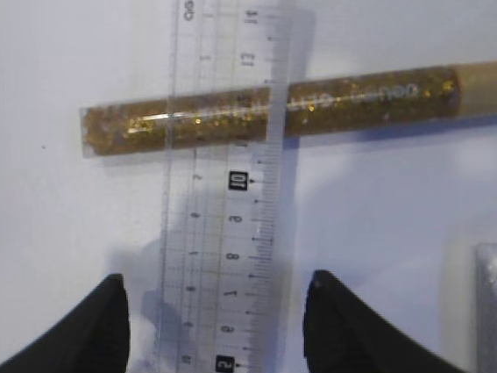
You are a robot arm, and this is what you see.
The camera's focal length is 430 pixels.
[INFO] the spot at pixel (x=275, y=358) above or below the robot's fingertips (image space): below
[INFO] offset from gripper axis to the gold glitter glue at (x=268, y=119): 1.4 cm to the right; 4.5 cm up
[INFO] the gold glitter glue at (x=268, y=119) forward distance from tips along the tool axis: 0.9 cm
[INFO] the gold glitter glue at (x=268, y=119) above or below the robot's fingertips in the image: above
